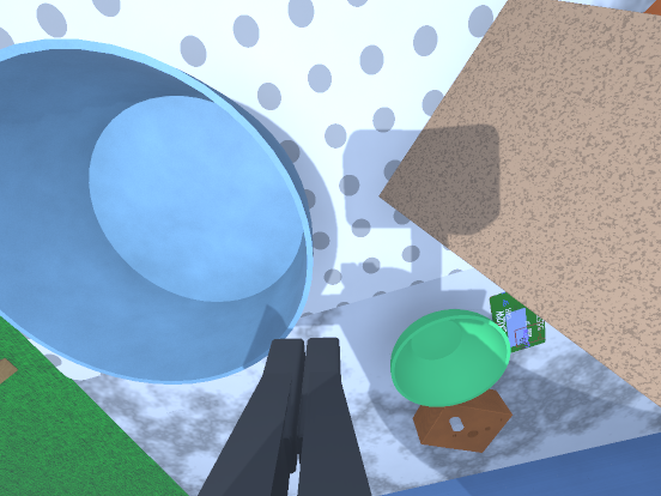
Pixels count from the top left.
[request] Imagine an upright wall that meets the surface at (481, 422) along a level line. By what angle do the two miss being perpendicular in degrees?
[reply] 2 degrees
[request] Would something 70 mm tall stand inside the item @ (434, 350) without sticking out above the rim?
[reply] no
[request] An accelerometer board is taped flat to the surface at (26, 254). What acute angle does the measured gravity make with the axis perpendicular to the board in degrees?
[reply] 87 degrees
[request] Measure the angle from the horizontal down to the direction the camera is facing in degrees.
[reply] 69 degrees
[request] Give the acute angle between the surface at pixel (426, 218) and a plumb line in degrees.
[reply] 40 degrees
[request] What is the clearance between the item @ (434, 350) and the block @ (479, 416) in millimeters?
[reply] 5 mm
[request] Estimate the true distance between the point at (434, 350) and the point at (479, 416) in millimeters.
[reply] 93 mm
